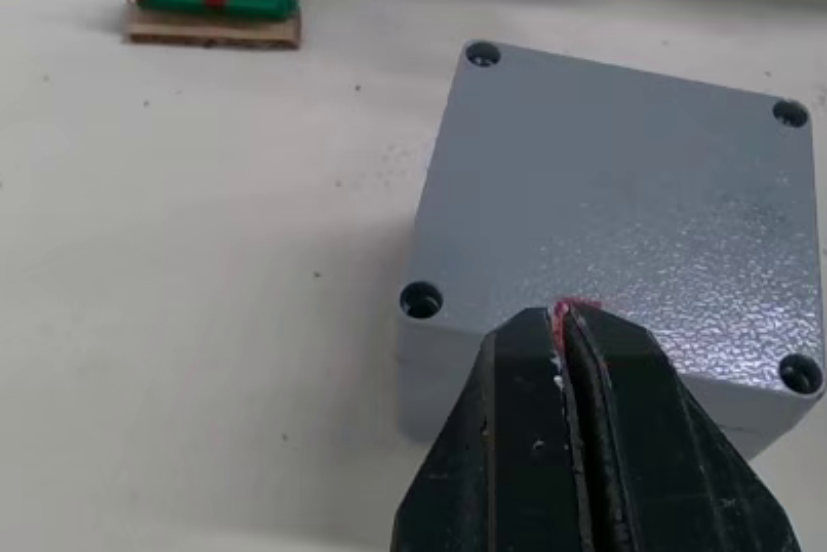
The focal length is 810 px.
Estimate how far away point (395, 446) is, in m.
0.179
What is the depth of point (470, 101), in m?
0.164
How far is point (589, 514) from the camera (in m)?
0.063
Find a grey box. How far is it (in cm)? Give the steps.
Location: (641, 195)
Edges: (415, 238), (816, 261)
Size in pixels = sqrt((816 - 415)^2 + (261 - 238)^2) = 402 px
Physical size ≈ 7.5 cm
Depth = focal length * physical size / size in pixels = 810 * 7.5 / 402 = 15.1 cm
